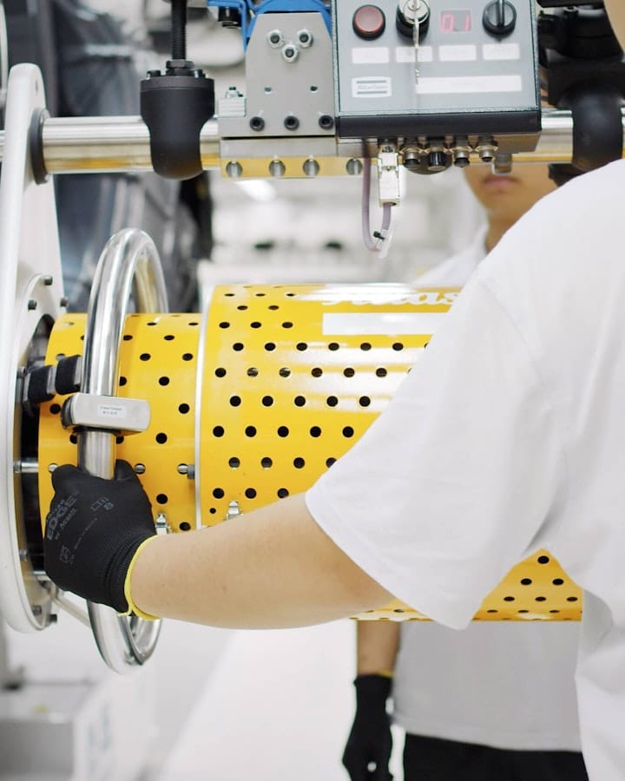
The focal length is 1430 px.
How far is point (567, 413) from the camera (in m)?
1.027
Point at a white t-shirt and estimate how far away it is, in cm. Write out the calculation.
Position in the image: (484, 655)
Opposite edges: (454, 256), (497, 746)
Size in the image = √((497 − 454)² + (746 − 256)²) = 492 px
Physical size ≈ 62.2 cm
Distance from the camera = focal length × physical size ÷ size in the image = 1430 × 62.2 ÷ 492 = 180.8 cm
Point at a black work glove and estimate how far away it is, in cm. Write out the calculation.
Position in the image: (95, 532)
Opposite edges: (88, 598), (118, 461)
Size in the image = √((118 − 88)² + (598 − 461)²) = 140 px
Physical size ≈ 12.1 cm
Distance from the camera = focal length × physical size ÷ size in the image = 1430 × 12.1 ÷ 140 = 123.6 cm
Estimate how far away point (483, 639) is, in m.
1.820
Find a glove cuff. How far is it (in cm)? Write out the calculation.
Position in the image: (127, 585)
Opposite edges: (134, 614), (143, 540)
Size in the image = √((143 − 134)² + (614 − 540)²) = 75 px
Physical size ≈ 6.3 cm
Distance from the camera = focal length × physical size ÷ size in the image = 1430 × 6.3 ÷ 75 = 120.1 cm
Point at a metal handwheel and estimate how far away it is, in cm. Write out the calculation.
Position in the image: (101, 382)
Opposite edges: (115, 666), (118, 232)
Size in the image = √((118 − 115)² + (666 − 232)²) = 434 px
Physical size ≈ 40.8 cm
Distance from the camera = focal length × physical size ÷ size in the image = 1430 × 40.8 ÷ 434 = 134.4 cm
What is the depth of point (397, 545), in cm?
105.0
